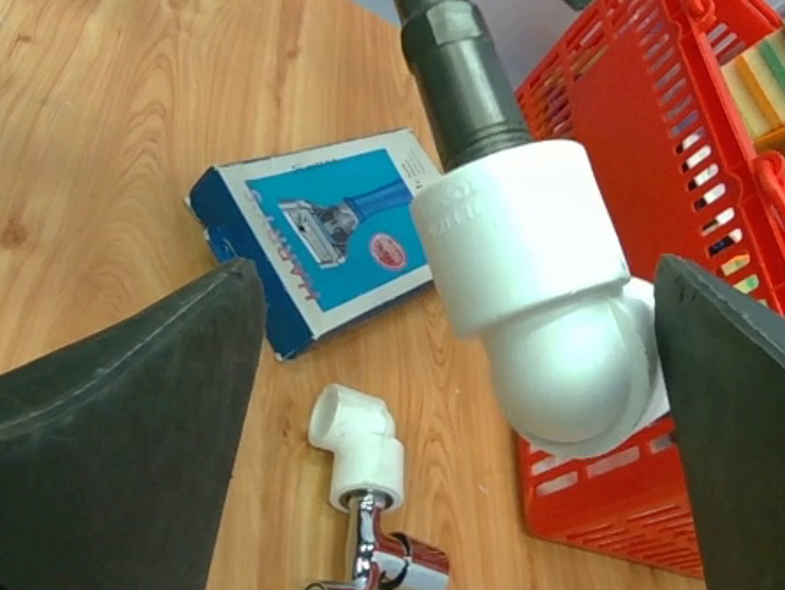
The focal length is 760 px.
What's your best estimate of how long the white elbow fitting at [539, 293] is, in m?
Probably 0.055 metres.
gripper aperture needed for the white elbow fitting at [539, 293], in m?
Somewhere near 0.029 metres.
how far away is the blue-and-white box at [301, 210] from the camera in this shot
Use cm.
Around 45.6 centimetres.
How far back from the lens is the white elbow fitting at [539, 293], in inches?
Its depth is about 5.0 inches.
